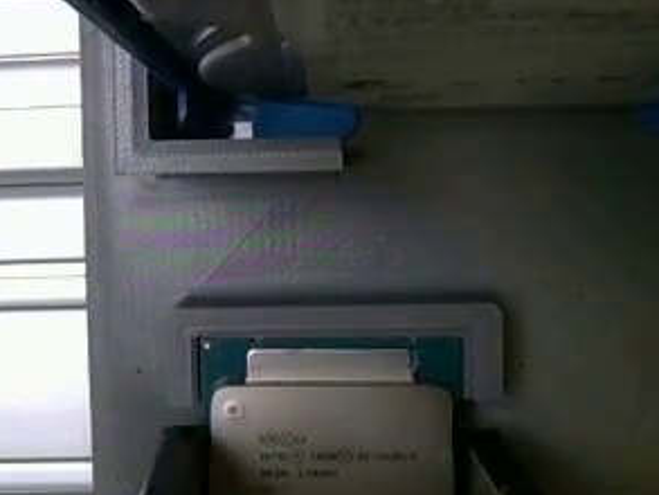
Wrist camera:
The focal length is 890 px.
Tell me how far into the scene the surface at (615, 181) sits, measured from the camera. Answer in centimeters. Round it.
About 17 centimeters.
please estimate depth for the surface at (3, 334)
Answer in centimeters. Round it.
About 17 centimeters.
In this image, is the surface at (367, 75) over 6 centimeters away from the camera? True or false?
True.
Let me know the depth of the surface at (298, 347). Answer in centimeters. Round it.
About 16 centimeters.
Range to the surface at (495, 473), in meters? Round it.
About 0.13 meters.
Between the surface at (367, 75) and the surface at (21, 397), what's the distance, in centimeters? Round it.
About 10 centimeters.
